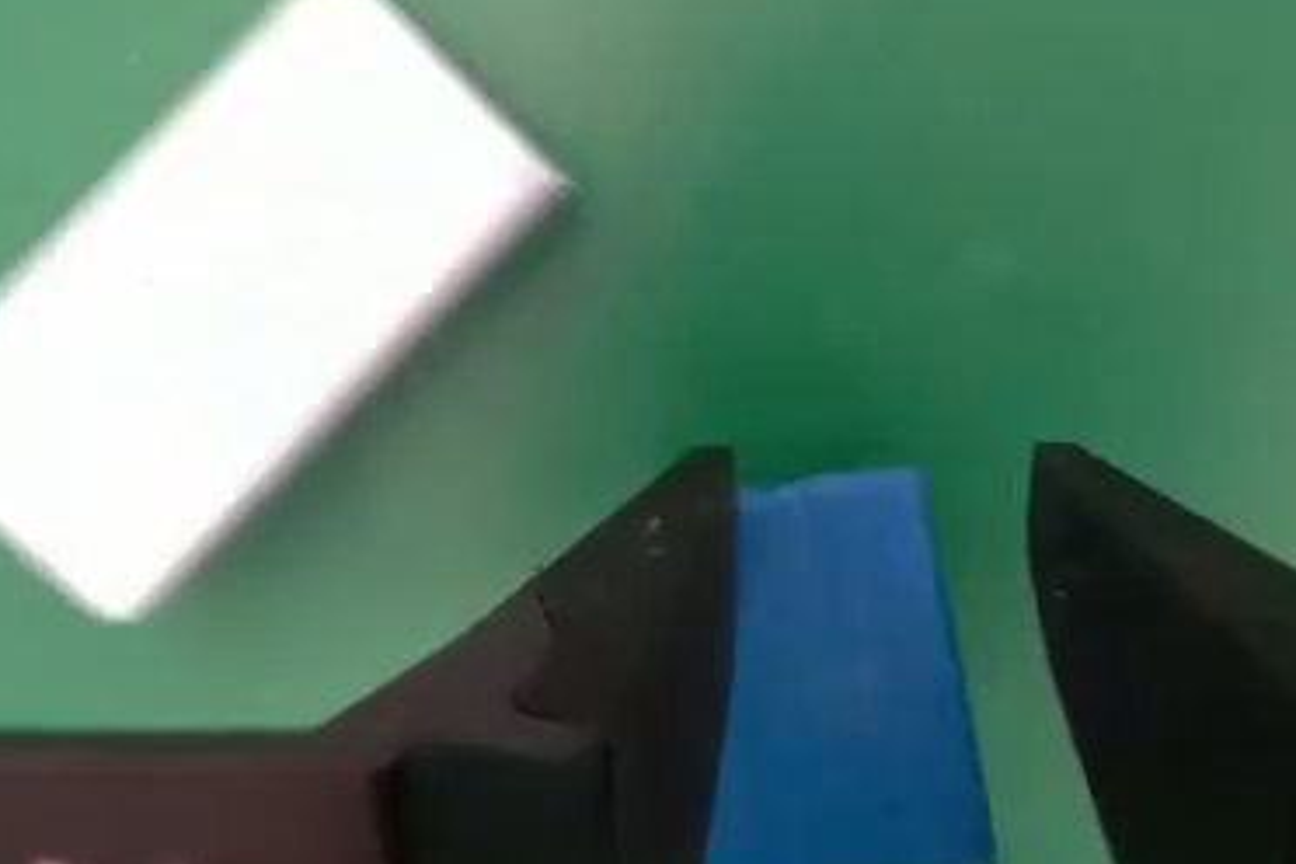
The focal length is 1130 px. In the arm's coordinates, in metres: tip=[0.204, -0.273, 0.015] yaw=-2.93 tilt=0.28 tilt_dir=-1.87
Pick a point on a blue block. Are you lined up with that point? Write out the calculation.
Blue block: at (851, 684)
Spot straight below the gripper: (880, 513)
Gap right in the picture ≈ -0.005 m
Gap up in the picture ≈ -0.012 m
Picture right, in the arm's axes = (cos(yaw), sin(yaw)) = (cos(-2.93), sin(-2.93)) = (-0.978, -0.210)
Picture up, in the arm's axes = (-sin(yaw), cos(yaw)) = (0.210, -0.978)
Move = gap right × picture right + gap up × picture up = -0.005 × (-0.978, -0.210) + (-0.012) × (0.210, -0.978) = (0.002, 0.013) m
New position = tip + move = (0.204, -0.273) + (0.002, 0.013) = (0.206, -0.260) m
Length of the move = √(0.002² + 0.013²) = 0.013 m
Lined up (within 0.02 m)? 0.013 < 0.02, so yes
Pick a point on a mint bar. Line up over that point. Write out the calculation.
Mint bar: at (210, 343)
Spot straight below the gripper: (880, 513)
Gap right in the picture ≈ -0.061 m
Gap up in the picture ≈ 0.018 m
Picture right, in the arm's axes = (cos(yaw), sin(yaw)) = (cos(-2.93), sin(-2.93)) = (-0.978, -0.210)
Picture up, in the arm's axes = (-sin(yaw), cos(yaw)) = (0.210, -0.978)
Move = gap right × picture right + gap up × picture up = -0.061 × (-0.978, -0.210) + 0.018 × (0.210, -0.978) = (0.063, -0.005) m
New position = tip + move = (0.204, -0.273) + (0.063, -0.005) = (0.267, -0.278) m
Length of the move = √(0.063² + (-0.005)²) = 0.063 m
Lined up before moving (within 0.02 m)? 0.063 ≥ 0.02, so no
